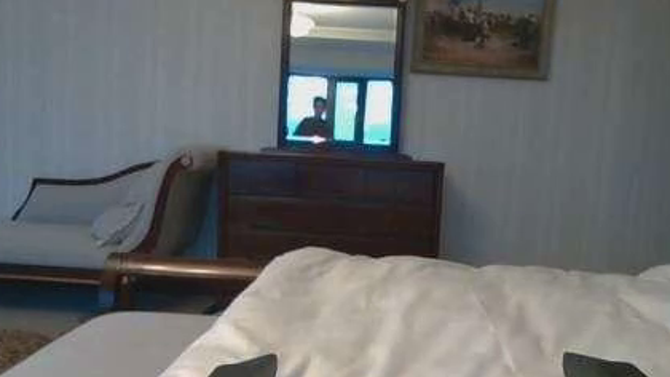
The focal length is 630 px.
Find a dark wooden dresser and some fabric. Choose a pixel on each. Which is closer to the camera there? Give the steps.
Dark wooden dresser: at (283, 202), depth ≈ 321.6 cm
Fabric: at (401, 337), depth ≈ 100.4 cm
Comparison: 100.4 < 321.6
Closer: fabric
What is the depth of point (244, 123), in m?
3.656
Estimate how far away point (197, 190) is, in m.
3.274
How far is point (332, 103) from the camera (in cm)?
363.4
